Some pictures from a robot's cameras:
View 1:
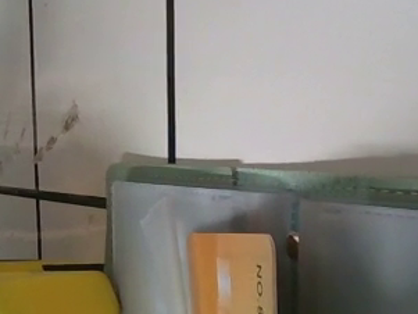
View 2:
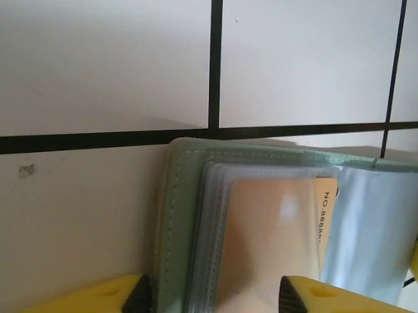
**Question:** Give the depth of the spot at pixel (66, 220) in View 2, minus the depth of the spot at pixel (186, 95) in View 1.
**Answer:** -73 millimeters

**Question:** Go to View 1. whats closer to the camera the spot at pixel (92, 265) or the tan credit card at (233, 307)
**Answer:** The tan credit card at (233, 307)

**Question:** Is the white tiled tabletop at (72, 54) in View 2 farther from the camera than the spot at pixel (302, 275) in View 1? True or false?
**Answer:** False

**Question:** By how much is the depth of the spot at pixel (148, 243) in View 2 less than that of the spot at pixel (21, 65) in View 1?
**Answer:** 153 millimeters

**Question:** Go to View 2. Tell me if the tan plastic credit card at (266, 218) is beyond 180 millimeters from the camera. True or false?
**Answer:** False

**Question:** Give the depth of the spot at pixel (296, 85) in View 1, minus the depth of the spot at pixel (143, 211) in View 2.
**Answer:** 30 millimeters

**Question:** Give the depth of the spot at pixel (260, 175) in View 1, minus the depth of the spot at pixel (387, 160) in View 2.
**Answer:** -26 millimeters

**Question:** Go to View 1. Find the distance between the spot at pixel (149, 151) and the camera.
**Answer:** 170 millimeters

